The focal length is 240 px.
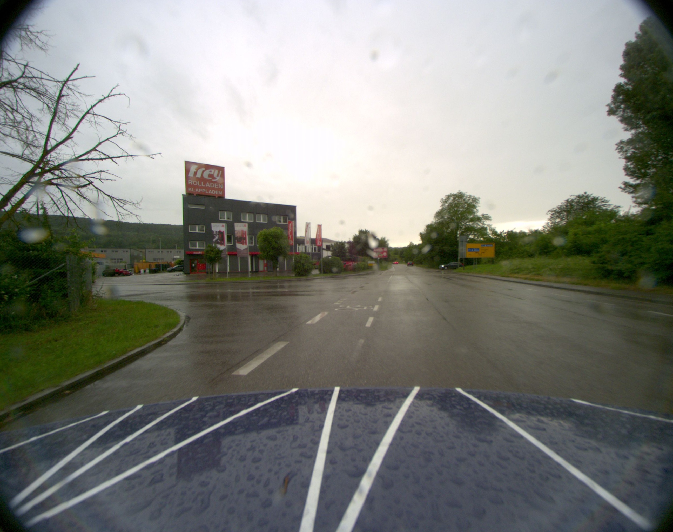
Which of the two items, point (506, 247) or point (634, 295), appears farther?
point (506, 247)

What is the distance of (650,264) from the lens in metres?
9.28

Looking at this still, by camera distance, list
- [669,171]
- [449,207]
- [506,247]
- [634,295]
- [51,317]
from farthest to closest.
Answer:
[449,207] → [506,247] → [669,171] → [634,295] → [51,317]

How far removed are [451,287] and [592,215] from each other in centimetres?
3568

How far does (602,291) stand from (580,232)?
875 inches

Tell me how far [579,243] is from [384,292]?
817 inches

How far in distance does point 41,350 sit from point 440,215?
52.5 m

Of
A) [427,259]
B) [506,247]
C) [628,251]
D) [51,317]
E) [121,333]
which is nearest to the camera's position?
[121,333]

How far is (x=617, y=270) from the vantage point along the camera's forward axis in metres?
11.2

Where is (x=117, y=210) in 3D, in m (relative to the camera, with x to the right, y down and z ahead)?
(-7.33, -1.92, 7.87)

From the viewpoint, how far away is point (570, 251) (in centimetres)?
2291

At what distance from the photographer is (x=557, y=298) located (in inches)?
373

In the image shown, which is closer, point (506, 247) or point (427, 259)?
point (506, 247)

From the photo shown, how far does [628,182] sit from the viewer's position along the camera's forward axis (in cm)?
2151

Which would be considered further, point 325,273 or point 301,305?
point 325,273

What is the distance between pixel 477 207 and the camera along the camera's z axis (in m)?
49.4

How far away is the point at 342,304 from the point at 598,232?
2591 centimetres

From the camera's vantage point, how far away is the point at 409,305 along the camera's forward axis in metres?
8.96

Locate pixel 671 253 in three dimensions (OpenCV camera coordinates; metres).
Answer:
(12.43, -0.55, 8.81)

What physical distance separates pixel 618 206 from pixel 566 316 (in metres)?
55.6

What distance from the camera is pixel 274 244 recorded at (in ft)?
89.0

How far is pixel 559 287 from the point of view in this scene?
1261 cm

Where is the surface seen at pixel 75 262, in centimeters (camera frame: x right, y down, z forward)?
(-909, -21, 820)
